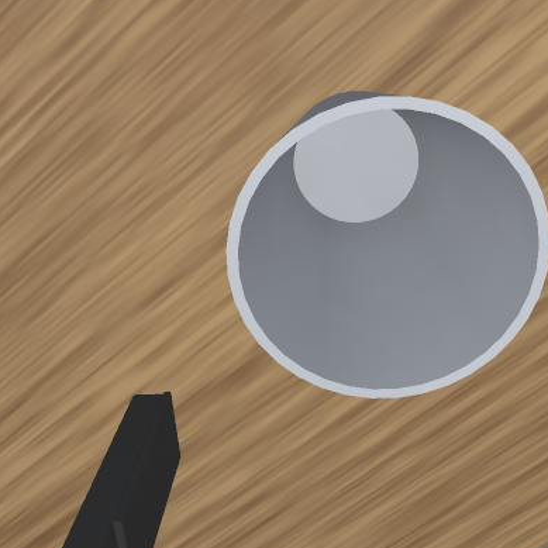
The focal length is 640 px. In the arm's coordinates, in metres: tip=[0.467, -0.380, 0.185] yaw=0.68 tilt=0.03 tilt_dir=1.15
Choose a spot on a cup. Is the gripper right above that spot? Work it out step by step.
Cup: pixel (388, 245)
Spot straight below the gripper: (343, 203)
Gap right in the image ≈ 0.016 m
Gap up in the image ≈ -0.010 m
Image right, in the arm's axes = (cos(yaw), sin(yaw)) = (cos(0.68), sin(0.68)) = (0.778, 0.629)
Image up, in the arm's axes = (-sin(yaw), cos(yaw)) = (-0.629, 0.778)
Move = gap right · image right + gap up · image up = 0.016 · (0.778, 0.629) + (-0.010) · (-0.629, 0.778) = (0.019, 0.002) m
Target = tip + move = (0.467, -0.380) + (0.019, 0.002) = (0.486, -0.378) m
Distance to move = √(0.019² + 0.002²) = 0.019 m
Lined up (within 0.02 m)? 0.019 < 0.02, so yes
